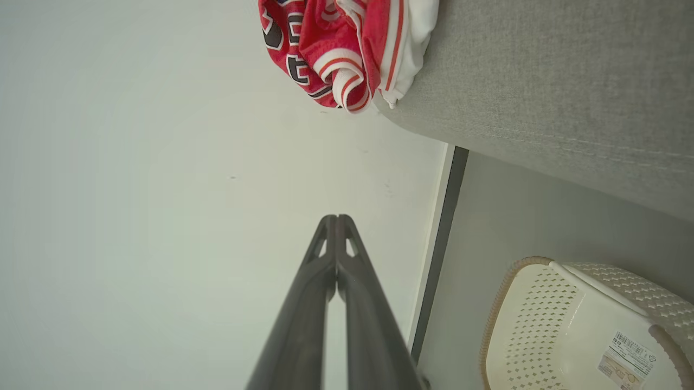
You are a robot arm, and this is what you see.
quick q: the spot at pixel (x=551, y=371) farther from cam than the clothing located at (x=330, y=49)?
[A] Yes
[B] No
A
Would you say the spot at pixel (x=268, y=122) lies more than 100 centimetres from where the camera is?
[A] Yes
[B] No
B
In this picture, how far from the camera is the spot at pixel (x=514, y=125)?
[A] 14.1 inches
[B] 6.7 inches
B
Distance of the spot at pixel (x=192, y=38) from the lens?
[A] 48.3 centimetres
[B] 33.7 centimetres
A
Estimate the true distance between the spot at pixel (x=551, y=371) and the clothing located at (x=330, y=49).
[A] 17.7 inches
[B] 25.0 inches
B
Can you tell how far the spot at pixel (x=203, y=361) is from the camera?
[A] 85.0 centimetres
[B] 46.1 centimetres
A
